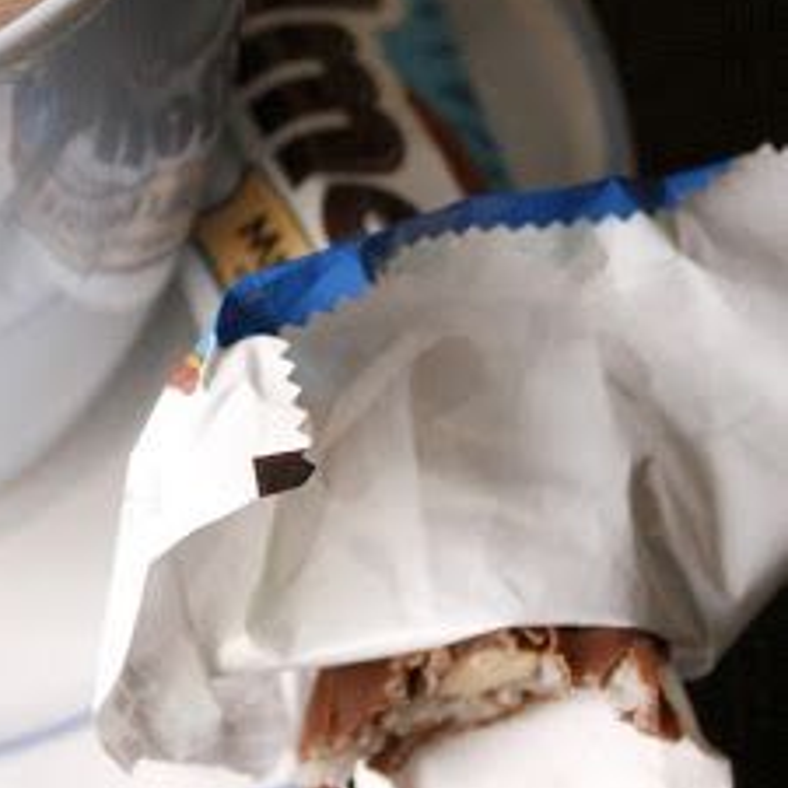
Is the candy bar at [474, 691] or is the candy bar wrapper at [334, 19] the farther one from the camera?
candy bar wrapper

